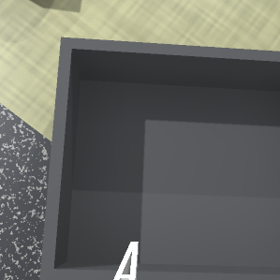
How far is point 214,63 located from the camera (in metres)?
0.253

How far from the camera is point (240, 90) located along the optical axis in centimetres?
29.7

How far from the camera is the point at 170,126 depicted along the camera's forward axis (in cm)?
28.9

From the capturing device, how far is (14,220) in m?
0.277

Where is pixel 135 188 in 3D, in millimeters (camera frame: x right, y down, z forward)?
(-3, 31, 280)

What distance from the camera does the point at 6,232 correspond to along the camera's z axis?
275 mm

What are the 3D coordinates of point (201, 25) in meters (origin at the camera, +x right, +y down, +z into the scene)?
(0.044, -0.082, 0.309)

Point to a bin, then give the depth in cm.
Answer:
[200, 166], 28.5 cm

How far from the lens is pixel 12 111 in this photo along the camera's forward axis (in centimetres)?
29.0

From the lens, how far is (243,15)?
31.2 cm

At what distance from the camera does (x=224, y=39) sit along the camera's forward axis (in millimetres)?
307
